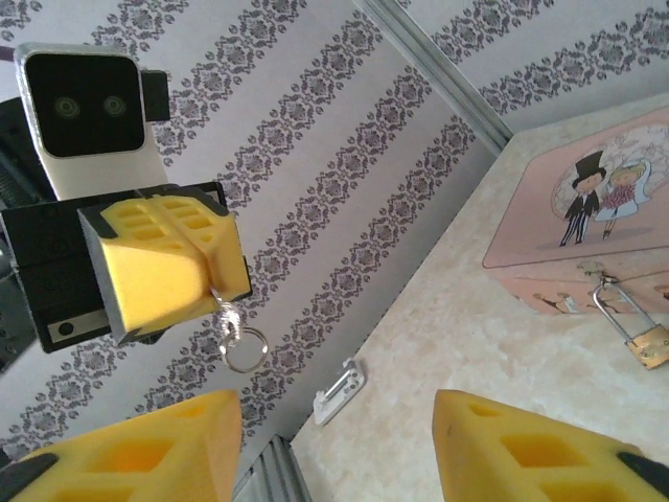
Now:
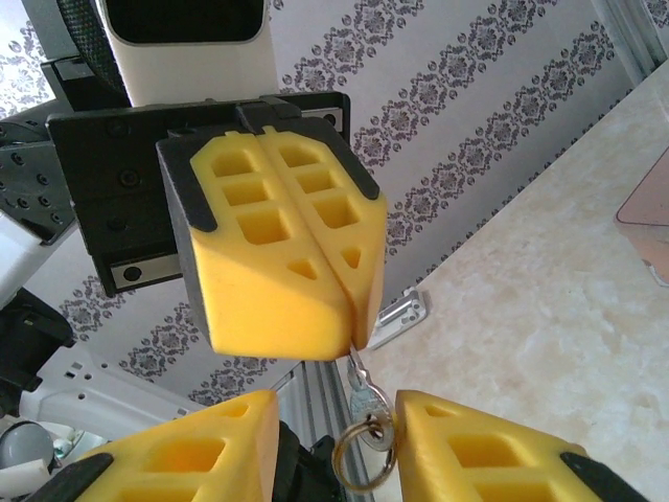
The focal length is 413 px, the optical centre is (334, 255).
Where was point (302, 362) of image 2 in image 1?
[261, 456]
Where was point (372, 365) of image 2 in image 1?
[325, 440]
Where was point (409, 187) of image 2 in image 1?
[332, 268]
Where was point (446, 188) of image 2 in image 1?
[365, 264]
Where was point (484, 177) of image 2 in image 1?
[396, 248]
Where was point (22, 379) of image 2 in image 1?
moved
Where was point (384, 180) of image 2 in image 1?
[309, 265]
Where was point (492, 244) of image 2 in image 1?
[411, 305]
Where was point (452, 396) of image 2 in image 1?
[394, 451]
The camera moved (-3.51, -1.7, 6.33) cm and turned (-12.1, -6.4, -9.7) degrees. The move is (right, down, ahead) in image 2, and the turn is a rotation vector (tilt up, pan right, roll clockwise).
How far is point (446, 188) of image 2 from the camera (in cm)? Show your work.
Match in image 1: (365, 264)
Lens distortion: small
Without the rotation = (365, 264) rotated by (12.1, 6.4, 9.7) degrees = (418, 185)
Shift in x = 418 - 446 = -28 px
Pixels from centre = 418 - 334 = 84 px
Depth = (focal length * move right - pixels from centre * move ahead) / shift = (413 * (-3.51) - 84 * 6.33) / (-28) = (-1449.63 - 531.72) / (-28) = -1981.35 / (-28) = 70.8 cm
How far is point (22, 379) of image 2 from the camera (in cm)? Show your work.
Match in image 1: it moved, so can't triangulate
Depth ~ 34.9 cm
